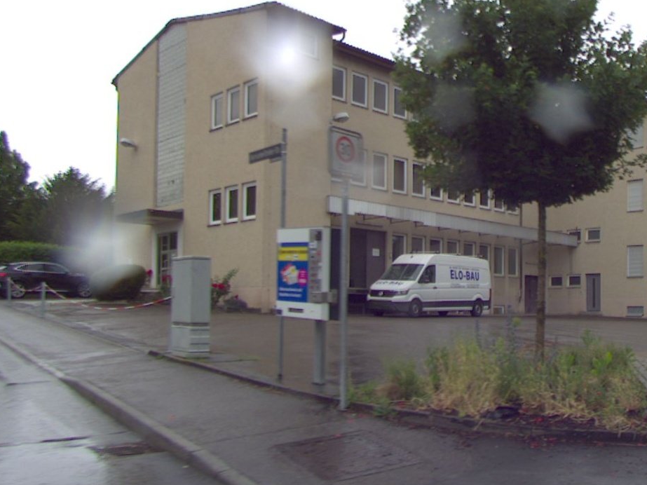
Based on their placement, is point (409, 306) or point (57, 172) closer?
point (409, 306)

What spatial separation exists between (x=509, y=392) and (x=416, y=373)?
1.04m

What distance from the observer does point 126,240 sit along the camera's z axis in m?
34.4

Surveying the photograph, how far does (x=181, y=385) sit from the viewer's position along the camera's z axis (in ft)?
28.1

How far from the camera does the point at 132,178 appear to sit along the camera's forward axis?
34247mm

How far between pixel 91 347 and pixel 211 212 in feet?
51.3

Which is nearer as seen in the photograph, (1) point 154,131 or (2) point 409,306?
(2) point 409,306

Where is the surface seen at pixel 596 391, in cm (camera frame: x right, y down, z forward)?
(289, 152, 697)

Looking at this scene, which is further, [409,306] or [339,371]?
[409,306]

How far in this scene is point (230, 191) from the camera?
2766cm

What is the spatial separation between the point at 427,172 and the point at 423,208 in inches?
883

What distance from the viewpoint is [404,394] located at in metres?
7.45

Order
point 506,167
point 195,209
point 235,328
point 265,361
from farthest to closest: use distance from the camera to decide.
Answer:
point 195,209 > point 235,328 > point 265,361 > point 506,167

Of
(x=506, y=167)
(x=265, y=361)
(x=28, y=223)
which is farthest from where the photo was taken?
(x=28, y=223)

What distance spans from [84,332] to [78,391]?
7165 millimetres

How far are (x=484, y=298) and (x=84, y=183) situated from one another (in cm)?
3665

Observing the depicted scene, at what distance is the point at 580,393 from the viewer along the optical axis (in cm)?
708

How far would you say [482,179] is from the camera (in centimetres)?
840

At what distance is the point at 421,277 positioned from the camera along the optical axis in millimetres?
26502

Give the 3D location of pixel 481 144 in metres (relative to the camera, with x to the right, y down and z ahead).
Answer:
(1.80, -1.07, 7.78)

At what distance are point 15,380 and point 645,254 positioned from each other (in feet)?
106

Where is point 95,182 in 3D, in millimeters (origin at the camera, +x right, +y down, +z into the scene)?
(-16900, -4252, 56991)

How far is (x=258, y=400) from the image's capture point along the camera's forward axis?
762 centimetres
